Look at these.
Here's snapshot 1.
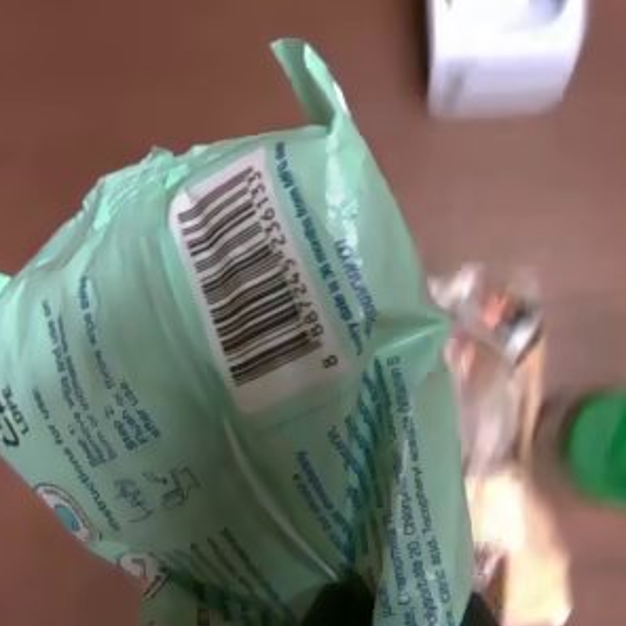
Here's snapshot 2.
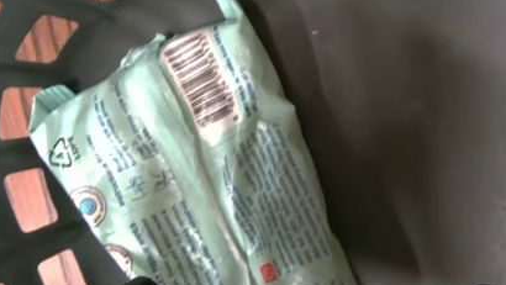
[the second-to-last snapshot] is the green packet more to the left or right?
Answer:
Left
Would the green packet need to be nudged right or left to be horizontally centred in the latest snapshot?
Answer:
Right
